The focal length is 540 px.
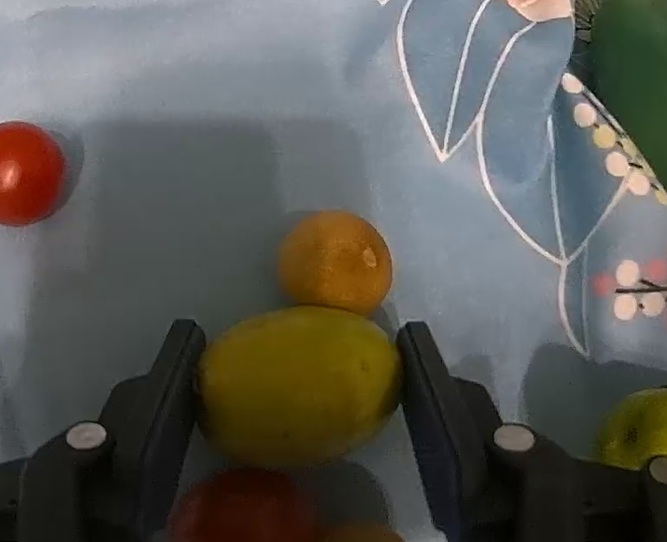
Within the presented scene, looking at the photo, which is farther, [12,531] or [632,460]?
[632,460]

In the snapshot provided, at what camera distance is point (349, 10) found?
0.169 metres

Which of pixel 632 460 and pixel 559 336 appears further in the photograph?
pixel 559 336

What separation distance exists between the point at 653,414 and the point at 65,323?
0.457 ft

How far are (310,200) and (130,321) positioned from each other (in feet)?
0.194

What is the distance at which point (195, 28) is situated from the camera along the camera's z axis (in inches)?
5.90

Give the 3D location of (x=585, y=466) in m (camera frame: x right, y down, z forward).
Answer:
(0.042, 0.034, 0.079)

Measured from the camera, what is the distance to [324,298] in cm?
12.1

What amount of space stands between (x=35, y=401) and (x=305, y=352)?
0.068 m

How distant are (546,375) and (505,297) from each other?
2.6 centimetres

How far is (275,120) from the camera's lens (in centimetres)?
15.4

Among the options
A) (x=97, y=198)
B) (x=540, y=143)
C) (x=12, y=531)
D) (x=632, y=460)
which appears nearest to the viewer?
(x=12, y=531)

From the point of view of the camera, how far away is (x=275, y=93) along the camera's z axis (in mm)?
157

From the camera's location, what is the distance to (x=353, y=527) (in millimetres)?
105

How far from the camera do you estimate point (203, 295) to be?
13.1 centimetres

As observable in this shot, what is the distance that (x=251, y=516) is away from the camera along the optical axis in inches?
3.77

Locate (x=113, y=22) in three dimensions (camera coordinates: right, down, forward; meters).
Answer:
(-0.067, -0.074, 0.138)

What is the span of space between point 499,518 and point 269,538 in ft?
0.154

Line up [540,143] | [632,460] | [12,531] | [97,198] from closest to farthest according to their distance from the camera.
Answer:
[12,531], [632,460], [97,198], [540,143]

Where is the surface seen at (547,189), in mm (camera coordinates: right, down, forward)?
(68, -24, 158)

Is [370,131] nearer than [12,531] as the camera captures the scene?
No

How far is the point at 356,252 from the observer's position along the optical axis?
0.121 m

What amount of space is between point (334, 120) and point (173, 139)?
5.0 centimetres
